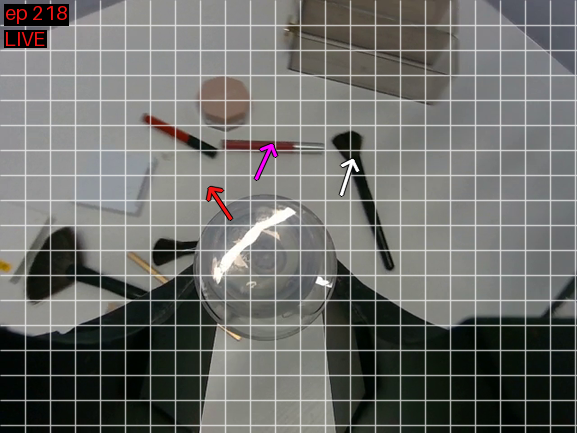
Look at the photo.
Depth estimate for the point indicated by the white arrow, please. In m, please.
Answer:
0.452 m
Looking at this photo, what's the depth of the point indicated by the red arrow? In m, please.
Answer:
0.422 m
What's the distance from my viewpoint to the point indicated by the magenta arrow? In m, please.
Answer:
0.443 m
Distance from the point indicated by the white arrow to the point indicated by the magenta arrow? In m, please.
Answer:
0.104 m
